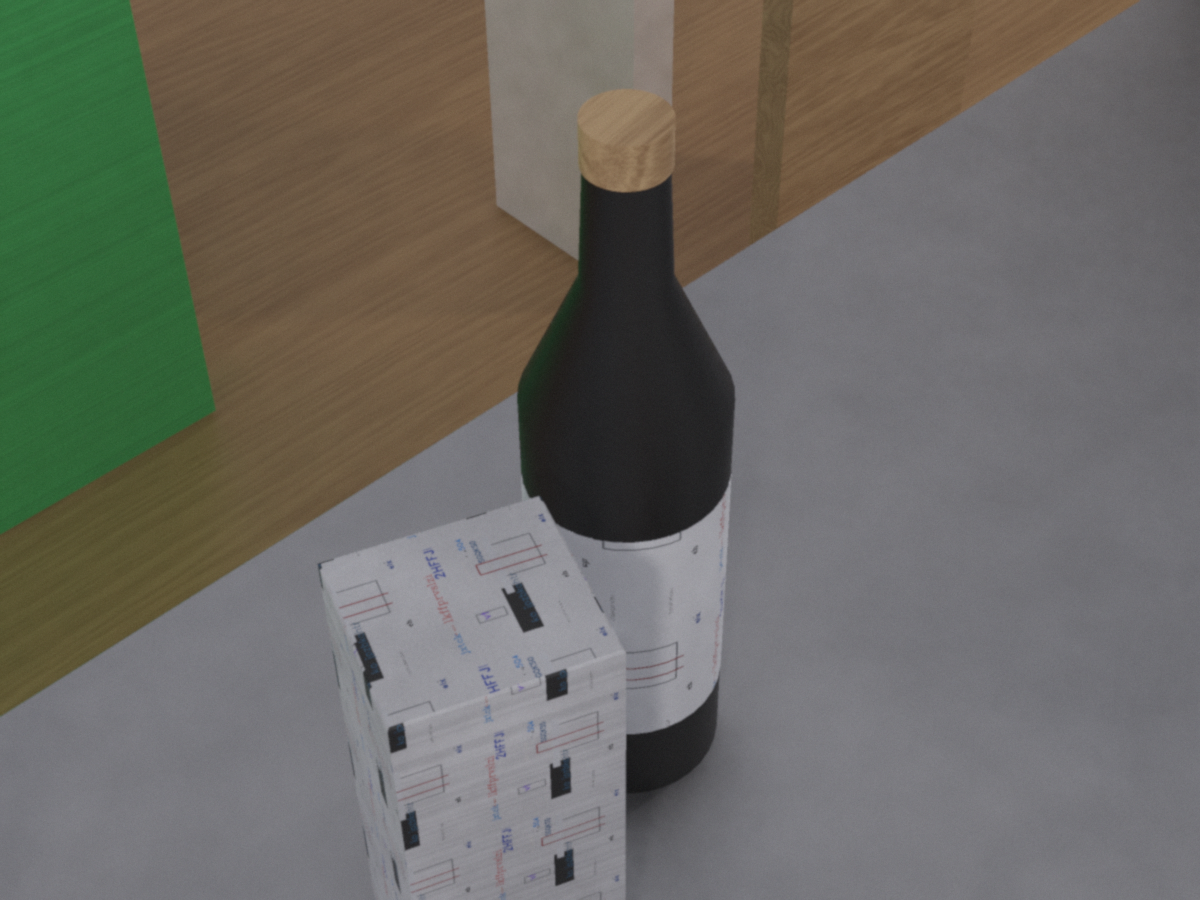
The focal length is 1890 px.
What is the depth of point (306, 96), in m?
2.603
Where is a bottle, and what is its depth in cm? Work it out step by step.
Pixel: (637, 437)
Endpoints: (519, 441), (732, 441)
Size in pixels = 732 - 519 = 213 px
Real size ≈ 7.3 cm
Distance from the camera = focal length · real size / size in pixels = 1890 · 7.3 / 213 = 64.8 cm
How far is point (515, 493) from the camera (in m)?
0.882
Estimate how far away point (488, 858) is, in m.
0.607
